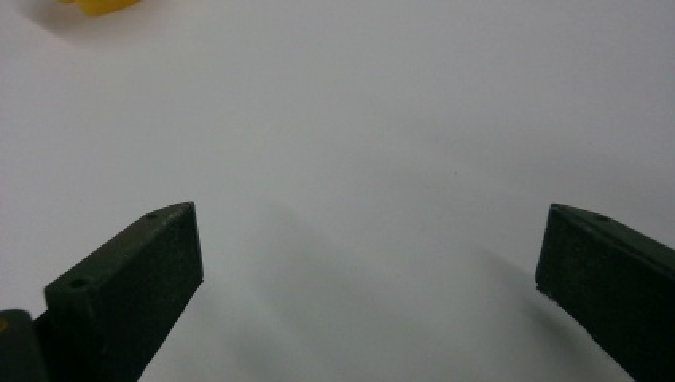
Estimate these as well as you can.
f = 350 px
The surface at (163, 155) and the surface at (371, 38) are 128 millimeters apart.
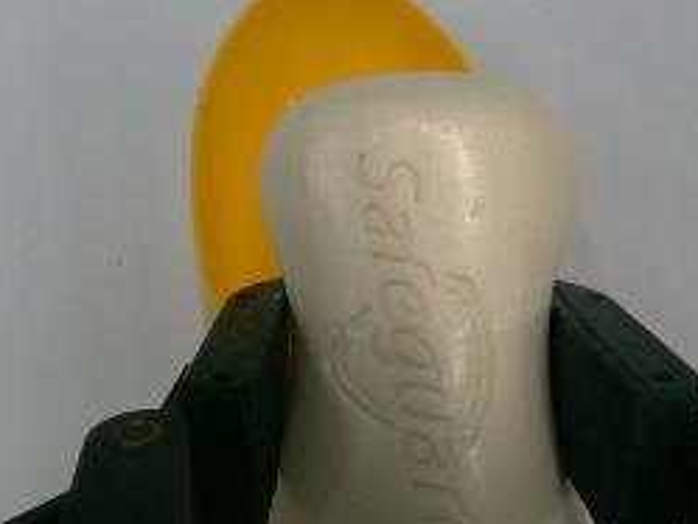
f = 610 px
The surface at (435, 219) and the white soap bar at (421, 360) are 17 millimeters apart.
